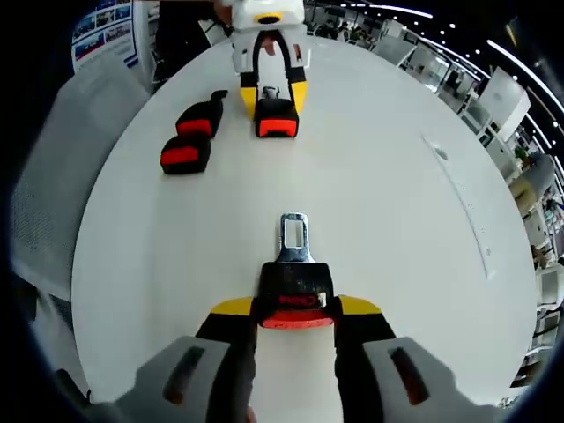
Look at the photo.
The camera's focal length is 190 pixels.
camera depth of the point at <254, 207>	7 in.
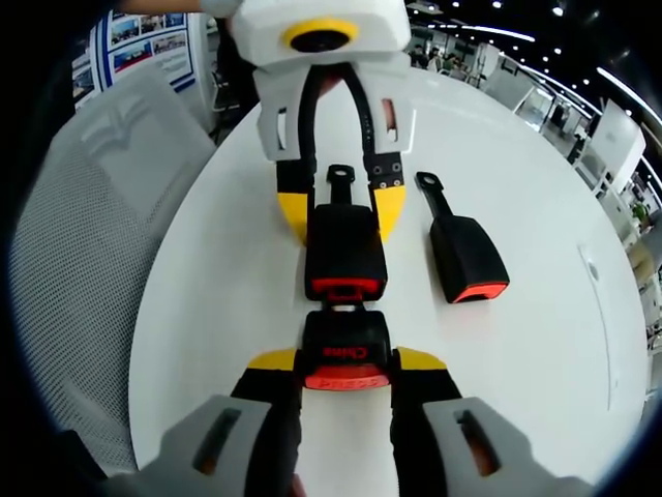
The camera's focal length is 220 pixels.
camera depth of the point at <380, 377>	4 in.
